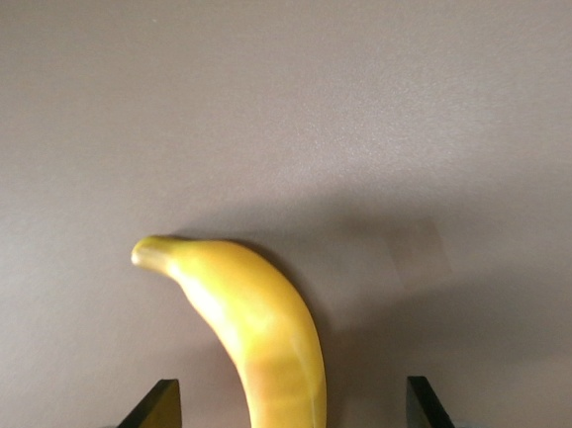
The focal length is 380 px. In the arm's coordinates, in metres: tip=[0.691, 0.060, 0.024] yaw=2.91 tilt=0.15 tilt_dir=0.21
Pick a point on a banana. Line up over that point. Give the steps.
Banana: at (267, 346)
Where the gripper would land: (295, 386)
Gap right in the image ≈ -0.011 m
Gap up in the image ≈ 0.019 m
Image right, in the arm's axes = (cos(yaw), sin(yaw)) = (cos(2.91), sin(2.91)) = (-0.973, 0.230)
Image up, in the arm's axes = (-sin(yaw), cos(yaw)) = (-0.230, -0.973)
Move = gap right · image right + gap up · image up = -0.011 · (-0.973, 0.230) + 0.019 · (-0.230, -0.973) = (0.006, -0.021) m
Target = tip + move = (0.691, 0.060) + (0.006, -0.021) = (0.697, 0.039) m
Distance to move = √(0.006² + (-0.021)²) = 0.022 m
Lined up already (within 0.02 m)? 0.022 ≥ 0.02, so no
